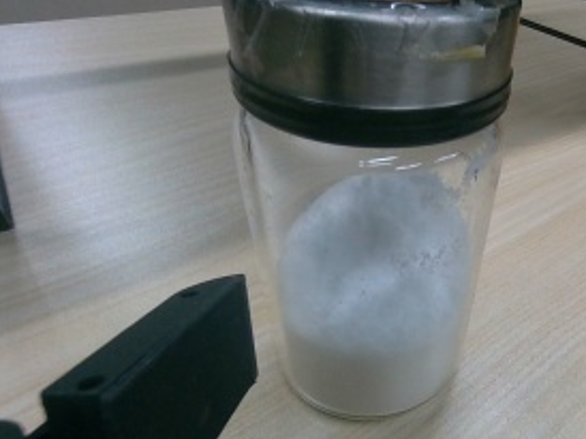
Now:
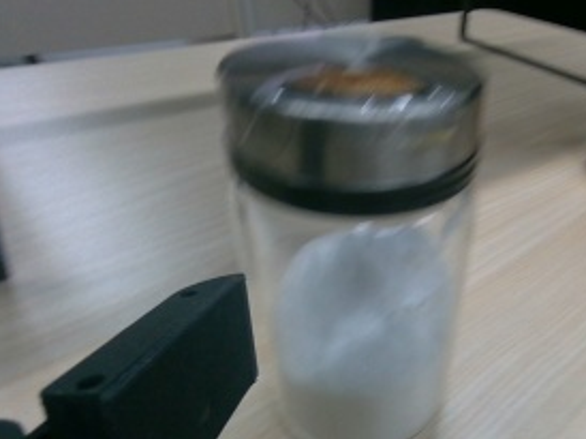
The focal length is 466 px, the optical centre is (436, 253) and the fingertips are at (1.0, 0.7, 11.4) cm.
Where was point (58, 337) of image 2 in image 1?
[60, 287]
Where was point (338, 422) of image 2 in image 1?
[346, 383]
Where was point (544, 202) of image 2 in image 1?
[566, 172]
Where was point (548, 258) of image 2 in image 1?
[569, 228]
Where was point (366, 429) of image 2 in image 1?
[376, 391]
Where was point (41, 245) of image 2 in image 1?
[47, 196]
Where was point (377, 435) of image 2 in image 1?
[387, 398]
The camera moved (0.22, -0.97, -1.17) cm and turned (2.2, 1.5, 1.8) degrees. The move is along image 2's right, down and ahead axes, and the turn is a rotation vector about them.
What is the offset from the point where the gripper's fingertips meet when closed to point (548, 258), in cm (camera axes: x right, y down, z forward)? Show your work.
Match in image 1: (569, 228)
Lens distortion: small
Without the rotation = (569, 228) rotated by (-2.2, -1.5, -1.8) degrees = (555, 242)
Shift in y = 242 - 258 = -16 px
Pixels from centre = 242 - 253 = -11 px
Depth = (focal length × move down - pixels from centre × move ahead) / shift = (466 × (-0.97) - (-11) × (-1.17)) / (-16) = (-452.02 - 12.87) / (-16) = -464.89 / (-16) = 29.1 cm
Right of the camera = (x - centre x) × depth / focal length = (548 - 436) × 29.1 / 466 = 7.0 cm
Down from the camera = (y - centre y) × depth / focal length = (258 - 253) × 29.1 / 466 = 0.3 cm
Offset = (right, down, depth) - fingertips = (7.0, 0.3, 29.1) - (1.0, 0.7, 11.4) = (6.0, -0.4, 17.7) cm
Is that point where the fingertips would close? no
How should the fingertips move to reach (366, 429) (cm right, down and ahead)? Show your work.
Match in image 1: (376, 391)
Lens distortion: small
Without the rotation = (376, 391) rotated by (-2.2, -1.5, -1.8) degrees = (367, 413)
Shift in y = 413 - 429 = -16 px
Pixels from centre = 413 - 253 = 160 px
Depth = (focal length × move down - pixels from centre × move ahead) / shift = (466 × (-0.97) - 160 × (-1.17)) / (-16) = (-452.02 - (-187.2)) / (-16) = -264.82 / (-16) = 16.6 cm
Right of the camera = (x - centre x) × depth / focal length = (366 - 436) × 16.6 / 466 = -2.5 cm
Down from the camera = (y - centre y) × depth / focal length = (429 - 253) × 16.6 / 466 = 6.3 cm
Offset = (right, down, depth) - fingertips = (-2.5, 6.3, 16.6) - (1.0, 0.7, 11.4) = (-3.5, 5.6, 5.2) cm
Is that point where the fingertips would close? no
